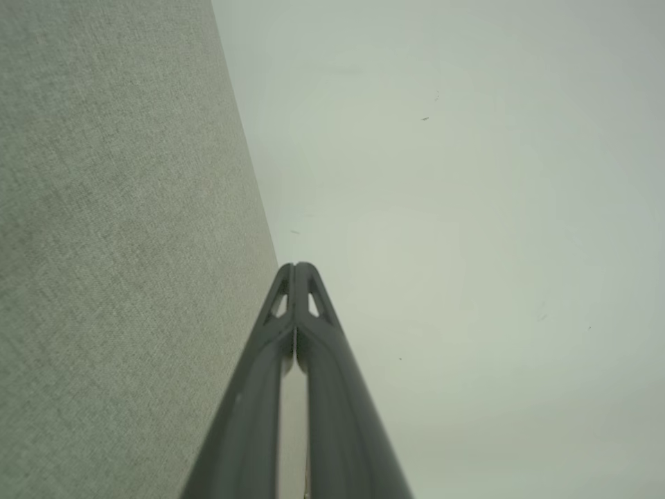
Which sits closer to the camera, the grey fabric at <41, 242> or the surface at <131, 324>, in this frame? grey fabric at <41, 242>
Where along the depth axis is the surface at <518, 48>, counting from the camera? Report lengths in m. Leave out the unit. 0.480
Does the surface at <383, 141> fall at a range of less than 0.3 metres from the camera? Reply YES or NO. NO
How far off is the surface at <86, 193> from whoever took this picture? Report lengths in m. Leave out the unit. 0.167
Need the closer of the surface at <81, 279> and the surface at <165, 255> to the camera. surface at <81, 279>
Could you tell me how far apart the surface at <165, 255> and the grey fabric at <41, 242> really are? Report lengths in m. Leave out the unit. 0.097
